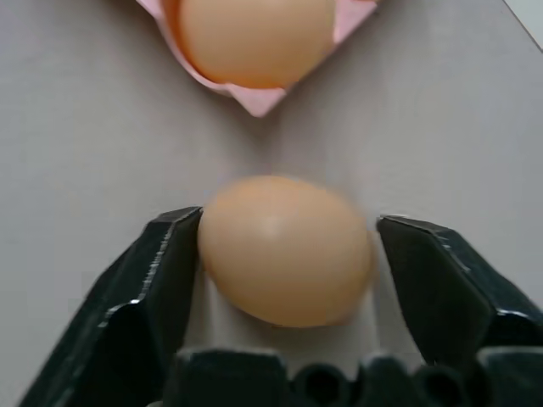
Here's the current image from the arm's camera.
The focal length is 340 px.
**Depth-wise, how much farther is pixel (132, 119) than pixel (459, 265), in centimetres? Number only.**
4

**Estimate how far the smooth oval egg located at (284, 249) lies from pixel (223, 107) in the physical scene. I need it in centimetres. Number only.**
6

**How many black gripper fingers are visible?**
There are two black gripper fingers.

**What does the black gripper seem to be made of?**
It seems to be made of plastic.

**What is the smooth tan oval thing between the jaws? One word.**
Egg

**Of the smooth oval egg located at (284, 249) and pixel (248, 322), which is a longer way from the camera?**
pixel (248, 322)

